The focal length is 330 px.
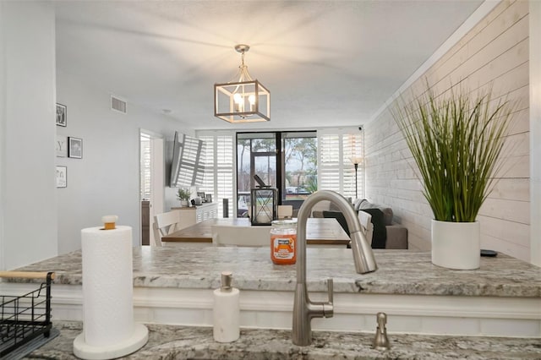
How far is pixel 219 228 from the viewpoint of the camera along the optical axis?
2135 mm

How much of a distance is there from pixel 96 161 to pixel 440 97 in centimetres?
382

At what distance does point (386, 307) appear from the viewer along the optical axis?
3.11 feet

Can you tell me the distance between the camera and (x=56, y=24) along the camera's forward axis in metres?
2.45

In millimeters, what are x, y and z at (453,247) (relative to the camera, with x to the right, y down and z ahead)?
(582, 214, 1052)

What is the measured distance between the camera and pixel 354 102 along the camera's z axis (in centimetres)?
496

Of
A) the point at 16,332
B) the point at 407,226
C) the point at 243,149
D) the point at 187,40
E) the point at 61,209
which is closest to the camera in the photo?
the point at 16,332

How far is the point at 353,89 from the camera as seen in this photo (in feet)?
13.9

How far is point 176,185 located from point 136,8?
13.3ft

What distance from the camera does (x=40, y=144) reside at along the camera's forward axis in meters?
1.27

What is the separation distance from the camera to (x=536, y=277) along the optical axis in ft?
3.16

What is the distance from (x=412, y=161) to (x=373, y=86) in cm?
112

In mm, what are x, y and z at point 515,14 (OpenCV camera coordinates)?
(1395, -942, 1884)

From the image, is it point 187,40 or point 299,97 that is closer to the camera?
point 187,40

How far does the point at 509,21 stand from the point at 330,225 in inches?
73.5

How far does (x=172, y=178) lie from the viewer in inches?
231

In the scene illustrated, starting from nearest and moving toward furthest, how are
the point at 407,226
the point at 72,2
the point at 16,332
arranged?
1. the point at 16,332
2. the point at 72,2
3. the point at 407,226

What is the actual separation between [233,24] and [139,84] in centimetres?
196

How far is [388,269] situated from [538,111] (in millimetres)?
723

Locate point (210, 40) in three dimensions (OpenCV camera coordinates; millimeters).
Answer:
(-493, -1151, 2736)

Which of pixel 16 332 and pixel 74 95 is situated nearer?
pixel 16 332

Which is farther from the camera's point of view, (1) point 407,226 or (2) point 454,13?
(1) point 407,226

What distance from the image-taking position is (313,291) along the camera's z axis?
96 cm
